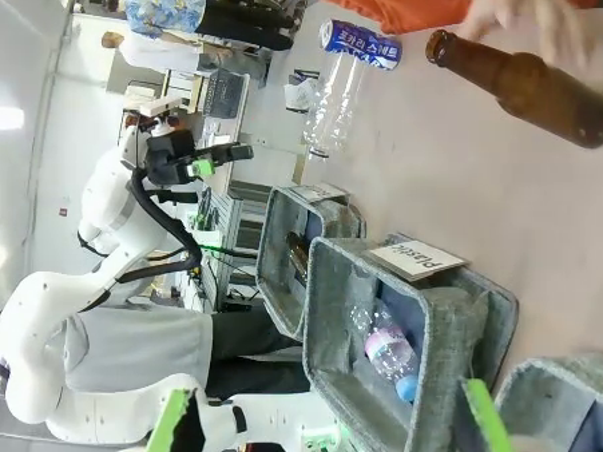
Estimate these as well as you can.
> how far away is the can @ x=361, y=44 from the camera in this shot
72.1 cm
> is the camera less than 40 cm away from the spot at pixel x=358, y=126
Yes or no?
no
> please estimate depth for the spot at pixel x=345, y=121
90.6 cm
